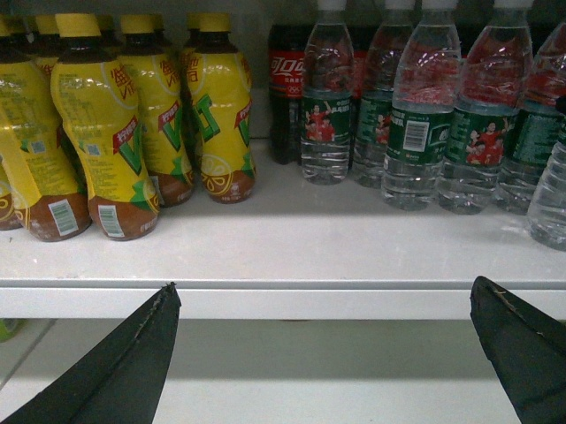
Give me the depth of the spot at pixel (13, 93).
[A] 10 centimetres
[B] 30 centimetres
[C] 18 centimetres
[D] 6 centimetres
B
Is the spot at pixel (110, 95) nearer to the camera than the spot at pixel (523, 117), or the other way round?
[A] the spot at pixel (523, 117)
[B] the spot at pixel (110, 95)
B
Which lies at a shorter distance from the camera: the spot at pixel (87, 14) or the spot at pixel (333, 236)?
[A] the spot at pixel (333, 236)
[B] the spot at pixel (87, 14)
B
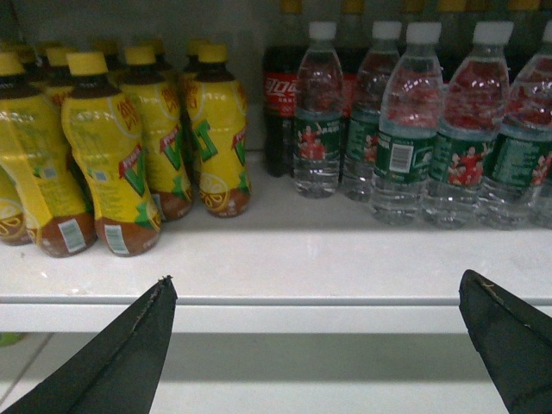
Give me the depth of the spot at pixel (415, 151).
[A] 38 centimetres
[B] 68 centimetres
A
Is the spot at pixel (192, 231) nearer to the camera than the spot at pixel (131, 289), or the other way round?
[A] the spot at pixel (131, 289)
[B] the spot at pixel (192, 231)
A
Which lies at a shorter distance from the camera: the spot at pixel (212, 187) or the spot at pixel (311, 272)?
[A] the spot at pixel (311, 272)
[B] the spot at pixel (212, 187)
A
